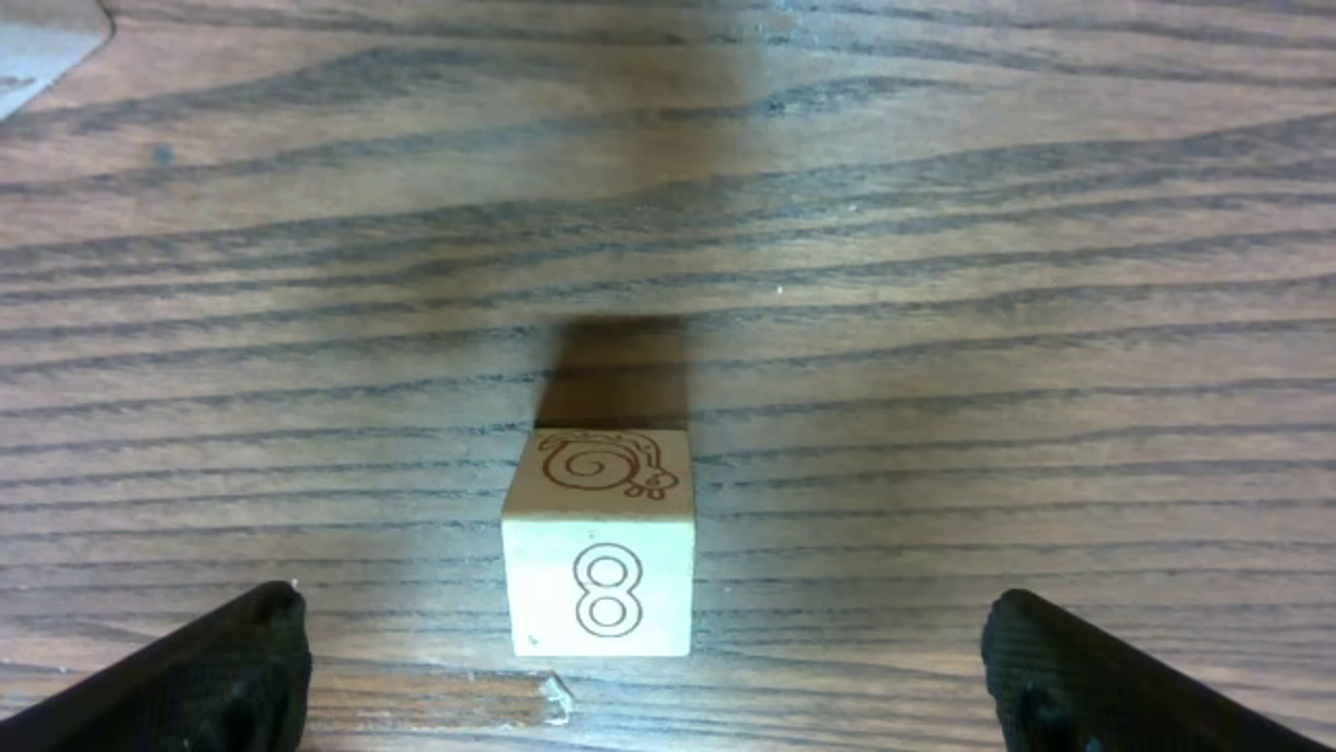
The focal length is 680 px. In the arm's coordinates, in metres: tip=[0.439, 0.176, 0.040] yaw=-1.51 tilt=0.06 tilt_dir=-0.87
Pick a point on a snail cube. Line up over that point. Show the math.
Snail cube: pixel (600, 508)
Spot straight below the gripper: (657, 564)
Offset right in the picture ≈ -0.009 m
Offset up in the picture ≈ 0.009 m
Picture right, in the arm's axes = (cos(yaw), sin(yaw)) = (cos(-1.51), sin(-1.51)) = (0.061, -0.998)
Picture up, in the arm's axes = (-sin(yaw), cos(yaw)) = (0.998, 0.061)
Move = offset right × picture right + offset up × picture up = -0.009 × (0.061, -0.998) + 0.009 × (0.998, 0.061) = (0.008, 0.010) m
Target = tip + move = (0.439, 0.176) + (0.008, 0.010) = (0.447, 0.186) m
Distance to move = √(0.008² + 0.010²) = 0.013 m
Lined up to begin with (within 0.02 m)? 0.013 < 0.02, so yes
